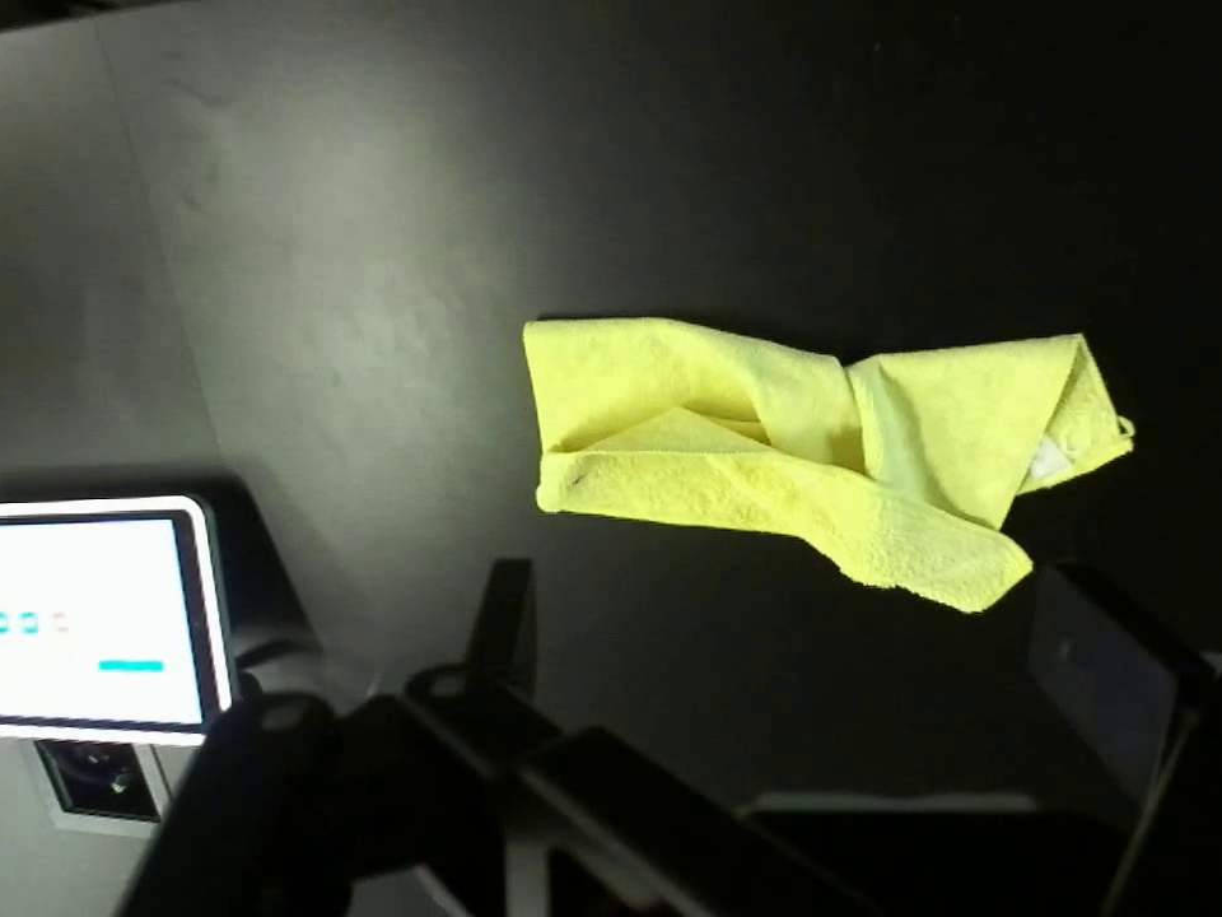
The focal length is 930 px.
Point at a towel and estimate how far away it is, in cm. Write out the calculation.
Position in the image: (798, 489)
Edge pixels: (541, 455), (1085, 476)
Span in the image = √((1085 − 541)² + (476 − 455)²) = 544 px
Real span ≈ 32.4 cm
Depth = focal length × real span / span in the image = 930 × 32.4 / 544 = 55.4 cm
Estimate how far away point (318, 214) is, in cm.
60.6
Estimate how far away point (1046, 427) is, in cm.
51.8
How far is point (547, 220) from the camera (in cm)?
56.6
